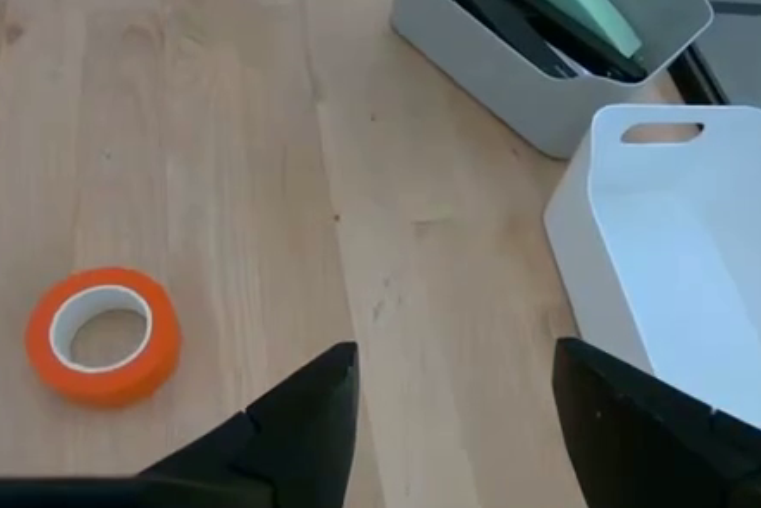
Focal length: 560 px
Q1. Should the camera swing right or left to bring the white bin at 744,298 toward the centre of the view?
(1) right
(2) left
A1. (1)

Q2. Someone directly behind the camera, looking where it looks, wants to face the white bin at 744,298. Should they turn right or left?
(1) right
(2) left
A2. (1)

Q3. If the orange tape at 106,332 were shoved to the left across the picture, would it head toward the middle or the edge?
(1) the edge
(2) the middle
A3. (1)

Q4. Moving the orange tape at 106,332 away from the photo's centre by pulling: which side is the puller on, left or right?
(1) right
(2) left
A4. (2)

